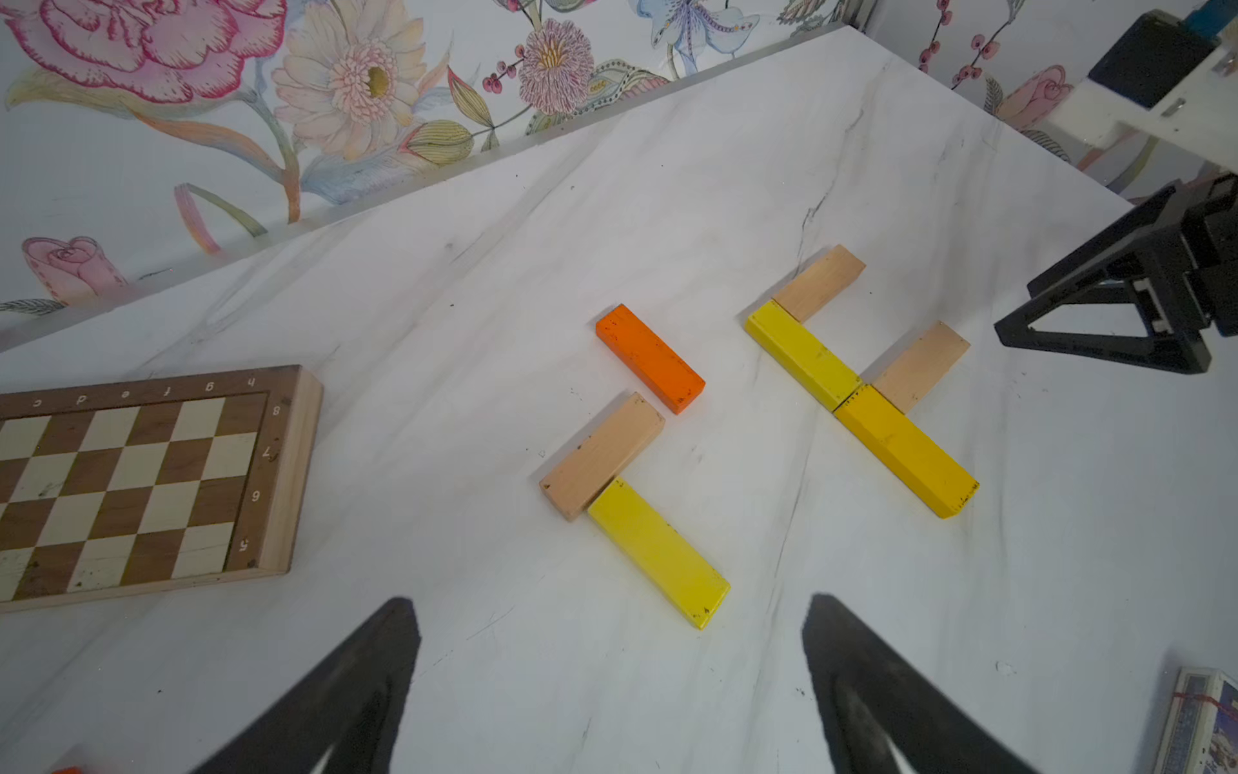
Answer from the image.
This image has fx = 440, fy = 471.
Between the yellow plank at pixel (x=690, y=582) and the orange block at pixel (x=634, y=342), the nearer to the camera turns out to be the yellow plank.
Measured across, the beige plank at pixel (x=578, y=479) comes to 0.03 m.
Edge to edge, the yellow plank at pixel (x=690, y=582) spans 0.03 m.
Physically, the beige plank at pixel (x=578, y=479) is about 0.09 m in length.
